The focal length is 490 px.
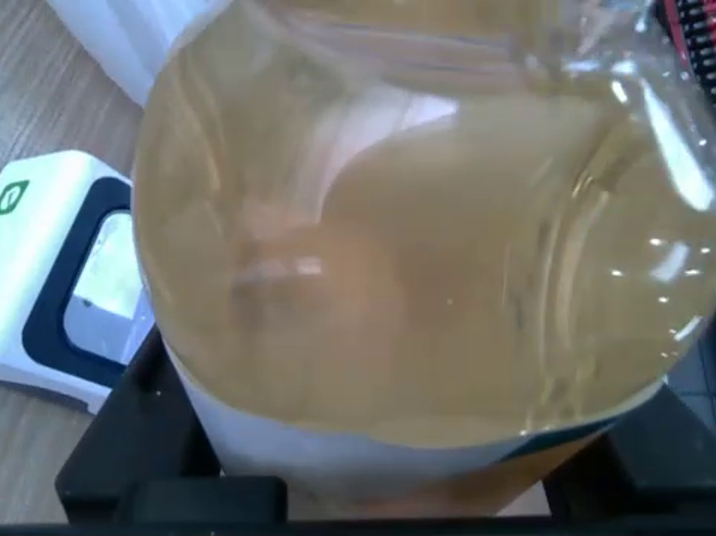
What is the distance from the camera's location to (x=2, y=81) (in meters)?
0.22

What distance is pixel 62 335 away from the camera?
17.6cm

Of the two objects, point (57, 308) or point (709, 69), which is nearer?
point (57, 308)

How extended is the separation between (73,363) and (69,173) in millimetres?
78

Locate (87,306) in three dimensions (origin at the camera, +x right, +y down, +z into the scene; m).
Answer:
(-0.108, 0.016, 0.186)

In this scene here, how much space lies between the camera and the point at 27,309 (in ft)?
0.55

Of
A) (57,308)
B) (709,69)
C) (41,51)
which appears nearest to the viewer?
(57,308)

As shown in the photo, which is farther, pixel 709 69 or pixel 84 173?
pixel 709 69

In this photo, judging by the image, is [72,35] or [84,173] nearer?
[84,173]

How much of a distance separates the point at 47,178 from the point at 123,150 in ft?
0.29

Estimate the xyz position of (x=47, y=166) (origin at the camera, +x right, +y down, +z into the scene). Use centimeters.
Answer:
(-13.3, -4.3, 19.8)

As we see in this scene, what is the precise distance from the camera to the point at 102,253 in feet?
0.64

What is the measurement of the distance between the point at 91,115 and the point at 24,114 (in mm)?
38

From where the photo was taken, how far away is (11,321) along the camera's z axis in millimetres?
163

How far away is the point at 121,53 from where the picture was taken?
0.25 meters

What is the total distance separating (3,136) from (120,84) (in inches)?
3.02

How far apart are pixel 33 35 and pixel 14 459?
0.676 feet

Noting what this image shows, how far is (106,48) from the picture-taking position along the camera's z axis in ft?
0.83

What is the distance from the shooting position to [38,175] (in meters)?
0.20

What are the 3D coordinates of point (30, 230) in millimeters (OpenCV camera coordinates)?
(-128, -15, 181)

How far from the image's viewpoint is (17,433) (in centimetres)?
20.9

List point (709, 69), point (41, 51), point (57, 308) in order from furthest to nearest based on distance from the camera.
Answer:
point (709, 69), point (41, 51), point (57, 308)
